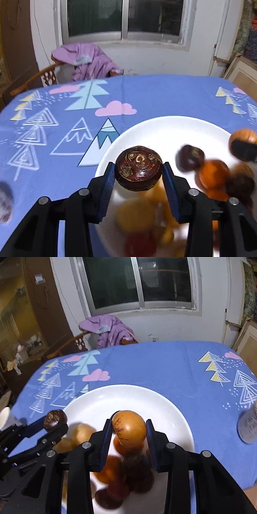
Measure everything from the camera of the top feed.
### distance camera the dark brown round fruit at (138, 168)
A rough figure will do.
around 4 in

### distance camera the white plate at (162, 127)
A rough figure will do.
around 9 in

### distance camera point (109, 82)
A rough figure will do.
around 15 in

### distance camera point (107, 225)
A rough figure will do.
around 5 in

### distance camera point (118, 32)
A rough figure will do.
around 40 in

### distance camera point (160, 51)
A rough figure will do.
around 42 in

